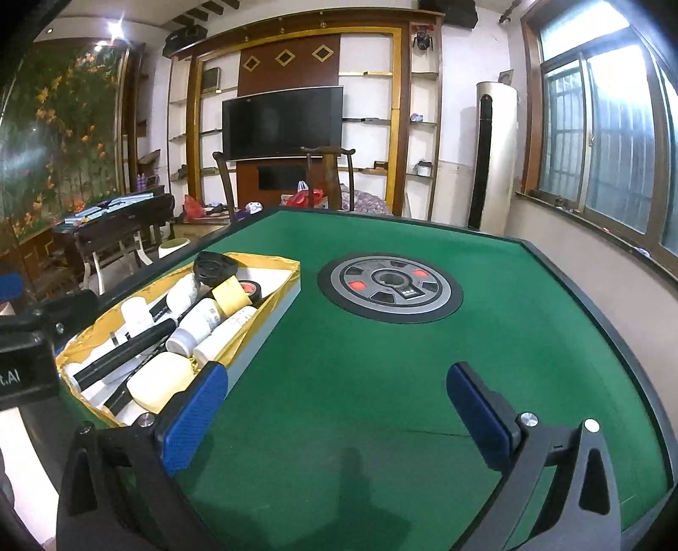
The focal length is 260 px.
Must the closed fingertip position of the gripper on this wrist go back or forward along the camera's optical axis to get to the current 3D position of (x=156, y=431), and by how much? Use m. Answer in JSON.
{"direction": "back", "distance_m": 0.074}

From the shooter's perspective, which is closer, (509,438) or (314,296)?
(509,438)

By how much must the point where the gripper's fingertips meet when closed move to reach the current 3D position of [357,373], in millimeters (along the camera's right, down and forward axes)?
(17, 47, 110)

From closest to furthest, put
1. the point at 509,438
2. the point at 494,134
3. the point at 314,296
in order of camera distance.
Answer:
the point at 509,438, the point at 314,296, the point at 494,134

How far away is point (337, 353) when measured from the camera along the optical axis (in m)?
0.263

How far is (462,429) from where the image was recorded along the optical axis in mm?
176

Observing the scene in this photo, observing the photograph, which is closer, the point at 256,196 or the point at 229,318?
the point at 229,318

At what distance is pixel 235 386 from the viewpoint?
0.699 ft

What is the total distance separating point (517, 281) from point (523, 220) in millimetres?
1693

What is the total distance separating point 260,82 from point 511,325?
2.807 metres

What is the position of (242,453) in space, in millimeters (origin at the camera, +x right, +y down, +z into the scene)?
(-71, 124, 155)

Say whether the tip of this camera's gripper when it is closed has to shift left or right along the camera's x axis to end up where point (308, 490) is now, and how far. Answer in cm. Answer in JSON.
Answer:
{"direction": "left", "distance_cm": 2.1}

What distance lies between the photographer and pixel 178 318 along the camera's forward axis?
27.7cm

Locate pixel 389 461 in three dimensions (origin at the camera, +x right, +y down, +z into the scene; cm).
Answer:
(3.7, 12.8, 15.7)

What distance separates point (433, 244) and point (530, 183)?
174.9 cm

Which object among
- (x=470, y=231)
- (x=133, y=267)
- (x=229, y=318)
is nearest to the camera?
(x=229, y=318)

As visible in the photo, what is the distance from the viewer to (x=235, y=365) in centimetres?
20.7

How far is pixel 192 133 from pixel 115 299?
285.8 cm

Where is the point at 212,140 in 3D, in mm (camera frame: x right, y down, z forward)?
(-1370, -1586, 2302)

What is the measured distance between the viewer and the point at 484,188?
1.644 m

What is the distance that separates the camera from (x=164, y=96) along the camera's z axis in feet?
6.875

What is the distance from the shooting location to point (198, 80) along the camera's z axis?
1.913m

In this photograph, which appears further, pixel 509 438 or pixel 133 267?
pixel 133 267

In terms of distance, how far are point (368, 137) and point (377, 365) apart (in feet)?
7.553

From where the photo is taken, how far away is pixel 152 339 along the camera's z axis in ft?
0.691

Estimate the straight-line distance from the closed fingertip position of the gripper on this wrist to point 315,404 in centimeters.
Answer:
10.0

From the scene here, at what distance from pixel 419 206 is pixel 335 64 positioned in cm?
157.4
